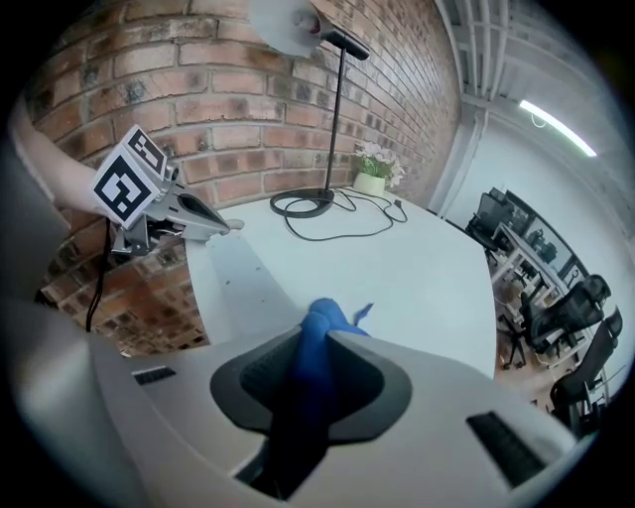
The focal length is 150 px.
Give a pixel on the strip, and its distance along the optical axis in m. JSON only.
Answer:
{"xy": [238, 282], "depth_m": 0.184}

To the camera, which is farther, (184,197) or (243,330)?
(184,197)

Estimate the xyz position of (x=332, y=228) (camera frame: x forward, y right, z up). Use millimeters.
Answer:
(318, 37, 52)

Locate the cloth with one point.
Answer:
(320, 333)

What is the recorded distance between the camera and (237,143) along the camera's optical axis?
26.4 cm

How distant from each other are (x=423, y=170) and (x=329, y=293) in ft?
6.03

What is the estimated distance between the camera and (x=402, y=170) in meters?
0.48

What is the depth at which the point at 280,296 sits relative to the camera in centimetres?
17.9

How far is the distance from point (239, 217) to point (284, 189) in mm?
178

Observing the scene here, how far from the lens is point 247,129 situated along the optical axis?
0.848ft

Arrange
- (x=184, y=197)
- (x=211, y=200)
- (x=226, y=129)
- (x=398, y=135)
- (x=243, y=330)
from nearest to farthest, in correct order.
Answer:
(x=243, y=330) < (x=184, y=197) < (x=226, y=129) < (x=211, y=200) < (x=398, y=135)

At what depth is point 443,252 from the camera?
12.48 inches

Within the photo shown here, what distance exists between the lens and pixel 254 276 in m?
0.20

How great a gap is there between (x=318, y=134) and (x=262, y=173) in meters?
0.21

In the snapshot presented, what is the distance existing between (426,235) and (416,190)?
5.148 ft

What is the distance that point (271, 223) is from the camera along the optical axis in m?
0.30

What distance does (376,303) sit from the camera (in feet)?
0.62

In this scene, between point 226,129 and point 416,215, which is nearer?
point 226,129

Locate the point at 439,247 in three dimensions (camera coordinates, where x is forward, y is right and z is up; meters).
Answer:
(0.332, 0.328, 0.014)
